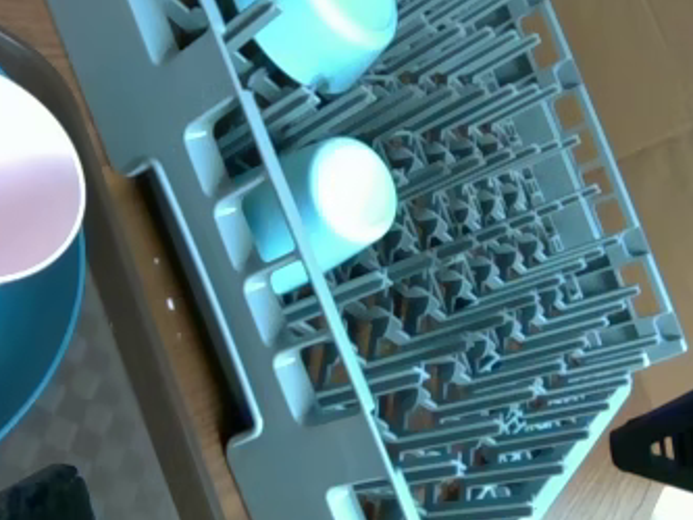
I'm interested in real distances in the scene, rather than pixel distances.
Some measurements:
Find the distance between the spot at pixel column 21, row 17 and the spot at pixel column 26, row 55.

36 millimeters

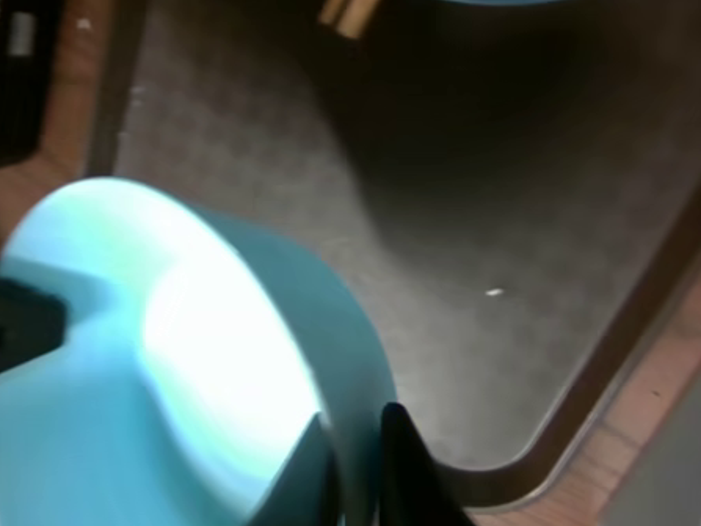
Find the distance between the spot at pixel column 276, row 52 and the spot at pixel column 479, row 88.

99 millimeters

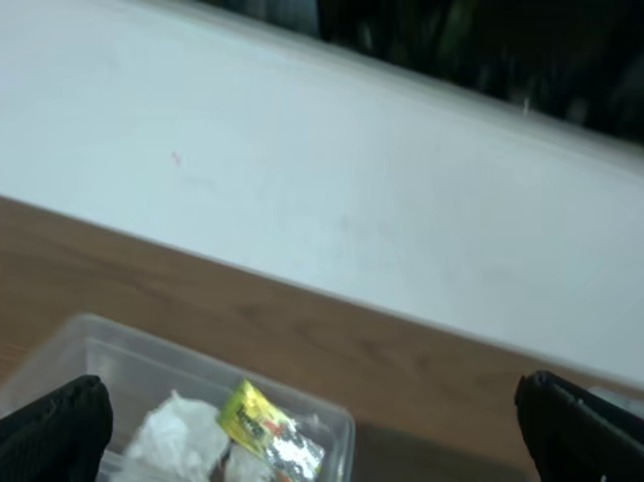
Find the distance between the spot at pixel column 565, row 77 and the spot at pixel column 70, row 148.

741 millimeters

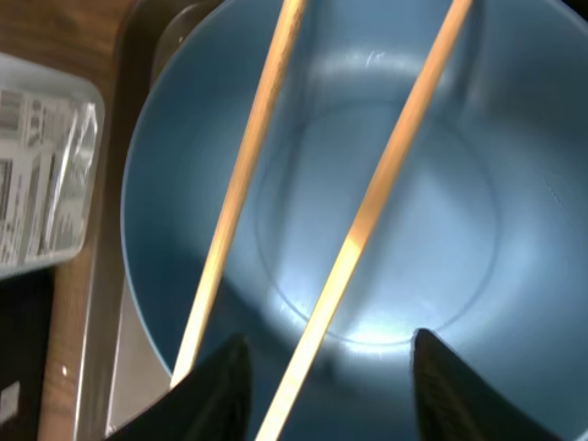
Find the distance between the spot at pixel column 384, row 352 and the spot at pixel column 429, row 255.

52 millimeters

